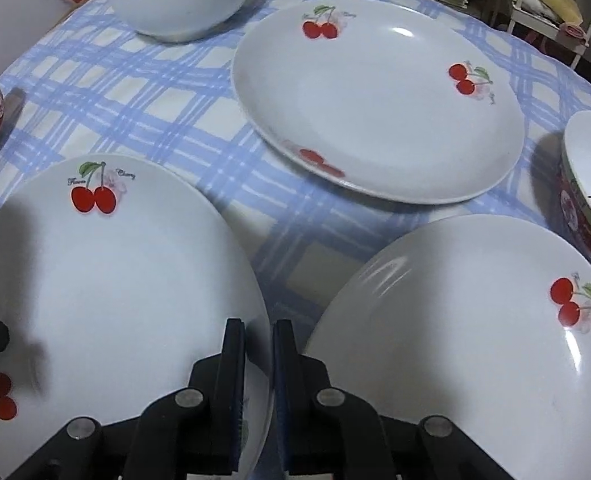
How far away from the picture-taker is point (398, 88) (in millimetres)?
225

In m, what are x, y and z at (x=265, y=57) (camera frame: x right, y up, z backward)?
(-0.017, 0.121, -0.209)

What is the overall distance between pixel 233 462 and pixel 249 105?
171 millimetres

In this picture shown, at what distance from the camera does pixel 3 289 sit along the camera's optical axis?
0.484 ft

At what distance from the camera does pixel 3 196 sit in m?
0.200

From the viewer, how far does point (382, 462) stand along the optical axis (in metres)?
0.057

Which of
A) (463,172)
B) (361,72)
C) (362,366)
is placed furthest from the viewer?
(361,72)

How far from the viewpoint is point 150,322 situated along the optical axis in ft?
0.507

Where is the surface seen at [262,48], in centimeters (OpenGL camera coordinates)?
(-1.9, 12.8, -20.8)

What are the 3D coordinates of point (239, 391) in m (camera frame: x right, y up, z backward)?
(-0.014, -0.038, -0.082)

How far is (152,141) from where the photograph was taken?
0.211 m

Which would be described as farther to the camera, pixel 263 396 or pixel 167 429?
pixel 263 396

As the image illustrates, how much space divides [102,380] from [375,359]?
134 mm

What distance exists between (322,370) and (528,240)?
13.2cm

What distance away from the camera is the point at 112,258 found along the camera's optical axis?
0.536 ft

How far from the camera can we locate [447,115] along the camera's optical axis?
0.702 ft

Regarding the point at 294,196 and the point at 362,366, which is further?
the point at 294,196

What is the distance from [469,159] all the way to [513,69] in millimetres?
140

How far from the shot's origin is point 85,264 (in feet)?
0.536

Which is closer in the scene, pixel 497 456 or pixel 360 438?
pixel 360 438

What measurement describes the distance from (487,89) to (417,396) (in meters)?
0.206

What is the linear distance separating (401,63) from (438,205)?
4.93 inches

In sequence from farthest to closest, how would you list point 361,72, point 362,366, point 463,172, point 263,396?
point 361,72 > point 463,172 > point 362,366 > point 263,396
